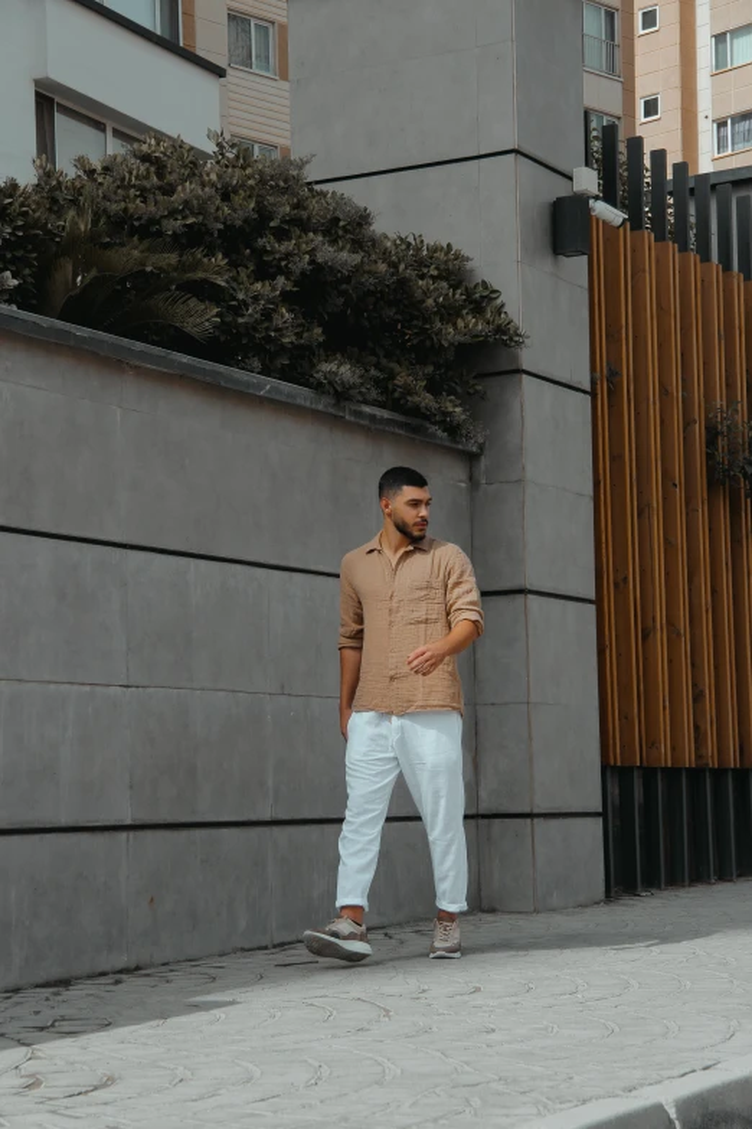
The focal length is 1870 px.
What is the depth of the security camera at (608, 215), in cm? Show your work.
Opposite edges: (589, 200), (626, 220)
Actual span ≈ 26.8 cm
Span in the image = sqrt((626 - 589)^2 + (220 - 200)^2) = 42 px
Distance = focal length * actual span / span in the image = 1870 * 26.8 / 42 = 1193.2 cm
